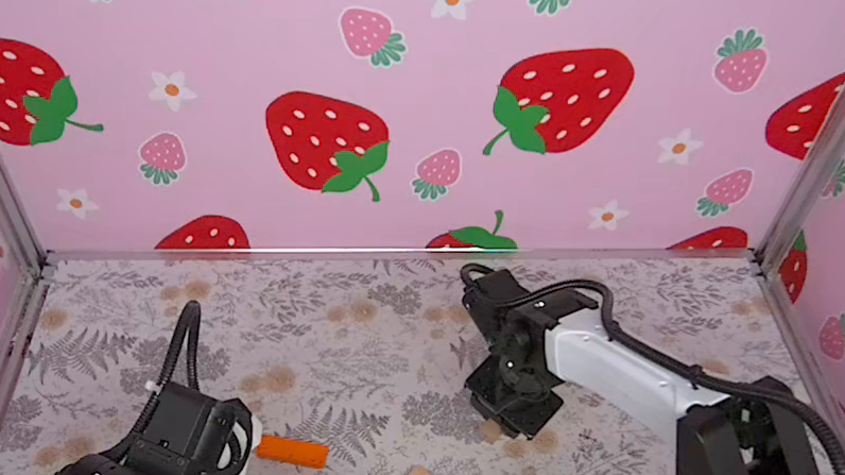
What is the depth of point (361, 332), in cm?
113.9
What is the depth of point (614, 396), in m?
0.665
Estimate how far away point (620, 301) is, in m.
1.175
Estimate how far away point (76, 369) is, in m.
1.098
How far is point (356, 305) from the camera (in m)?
1.174
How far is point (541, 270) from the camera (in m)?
1.223
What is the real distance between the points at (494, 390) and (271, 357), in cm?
36.4
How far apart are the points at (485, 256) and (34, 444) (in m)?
0.721
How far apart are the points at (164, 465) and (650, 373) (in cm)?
39.2
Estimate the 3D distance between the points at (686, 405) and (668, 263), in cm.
71.2
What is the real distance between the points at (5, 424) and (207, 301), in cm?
32.7
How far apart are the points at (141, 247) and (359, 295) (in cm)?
37.6
